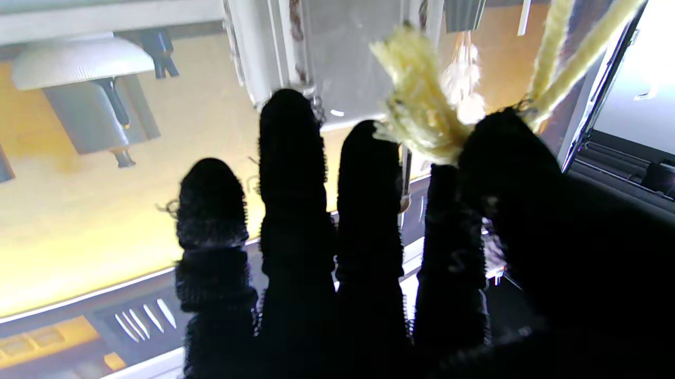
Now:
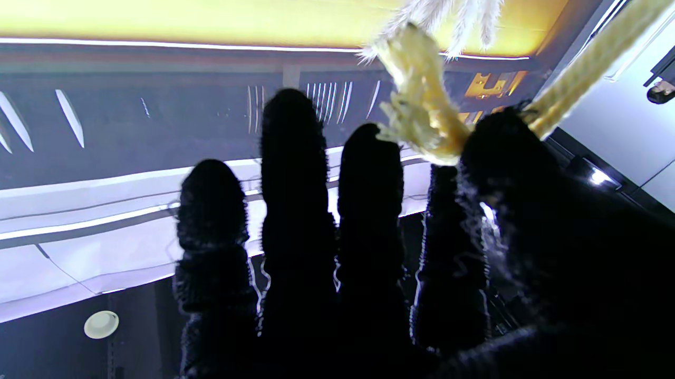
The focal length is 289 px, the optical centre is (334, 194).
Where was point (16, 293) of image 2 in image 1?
out of view
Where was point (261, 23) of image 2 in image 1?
hidden
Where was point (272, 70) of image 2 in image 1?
hidden
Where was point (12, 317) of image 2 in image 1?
out of view
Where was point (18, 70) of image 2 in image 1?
[160, 288]
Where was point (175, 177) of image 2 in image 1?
hidden
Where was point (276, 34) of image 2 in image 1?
hidden
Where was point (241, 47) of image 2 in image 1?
hidden
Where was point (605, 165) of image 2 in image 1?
out of view
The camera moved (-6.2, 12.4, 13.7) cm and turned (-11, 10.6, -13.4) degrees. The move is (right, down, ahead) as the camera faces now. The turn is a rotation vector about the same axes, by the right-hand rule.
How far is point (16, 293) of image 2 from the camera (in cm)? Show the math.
In image 1: out of view, so can't triangulate
Depth ~ 47.0 cm
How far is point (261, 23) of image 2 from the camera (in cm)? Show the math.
In image 1: hidden, so can't triangulate
Depth ~ 40.4 cm
